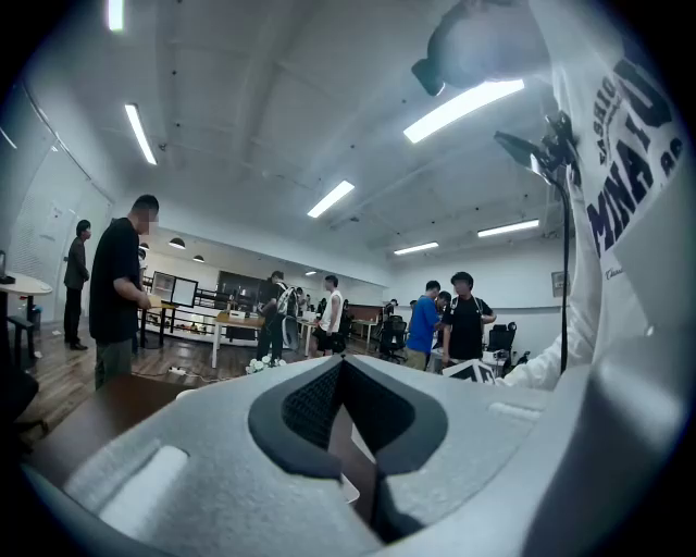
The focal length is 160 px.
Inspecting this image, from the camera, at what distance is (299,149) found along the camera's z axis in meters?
2.367

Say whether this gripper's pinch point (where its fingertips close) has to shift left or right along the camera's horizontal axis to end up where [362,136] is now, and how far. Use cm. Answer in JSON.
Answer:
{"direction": "right", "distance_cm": 24.4}

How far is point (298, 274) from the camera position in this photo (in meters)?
6.846

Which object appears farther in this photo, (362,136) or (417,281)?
(417,281)

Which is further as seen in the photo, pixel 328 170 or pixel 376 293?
pixel 376 293

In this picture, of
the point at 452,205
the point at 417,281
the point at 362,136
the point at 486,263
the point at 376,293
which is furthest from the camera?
the point at 376,293

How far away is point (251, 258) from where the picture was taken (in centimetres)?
663.5

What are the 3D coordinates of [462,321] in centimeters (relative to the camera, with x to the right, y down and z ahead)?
(120.0, 45.8, 145.4)

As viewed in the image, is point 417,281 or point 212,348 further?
point 417,281

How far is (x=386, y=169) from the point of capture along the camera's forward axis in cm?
253.2

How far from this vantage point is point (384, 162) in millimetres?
2414

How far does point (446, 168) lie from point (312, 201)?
110.90 inches

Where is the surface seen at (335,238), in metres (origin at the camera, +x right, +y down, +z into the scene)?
(-0.302, -1.102, 4.631)

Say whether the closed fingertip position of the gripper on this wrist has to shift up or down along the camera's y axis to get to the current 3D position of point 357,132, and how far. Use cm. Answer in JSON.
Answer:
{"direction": "up", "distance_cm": 221.0}

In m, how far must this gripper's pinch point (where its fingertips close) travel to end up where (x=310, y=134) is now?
3.100

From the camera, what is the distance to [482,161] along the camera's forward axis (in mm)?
1804

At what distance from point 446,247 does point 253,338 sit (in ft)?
18.460

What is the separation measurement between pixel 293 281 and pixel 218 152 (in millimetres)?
5243

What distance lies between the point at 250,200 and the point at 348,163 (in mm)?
2395

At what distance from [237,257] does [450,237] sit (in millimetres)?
7894

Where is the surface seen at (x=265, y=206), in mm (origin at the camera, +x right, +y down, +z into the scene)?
(-1919, -1704, 3535)

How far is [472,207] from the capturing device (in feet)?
9.045

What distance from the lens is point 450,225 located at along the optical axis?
3.500 m

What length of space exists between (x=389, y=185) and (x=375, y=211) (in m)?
0.943

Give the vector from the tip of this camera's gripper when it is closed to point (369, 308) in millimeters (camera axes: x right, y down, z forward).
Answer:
(854, 1114, 5891)

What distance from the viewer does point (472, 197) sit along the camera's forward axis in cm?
253.4

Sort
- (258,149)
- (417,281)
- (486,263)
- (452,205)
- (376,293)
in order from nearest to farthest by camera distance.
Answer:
(258,149) < (452,205) < (486,263) < (417,281) < (376,293)
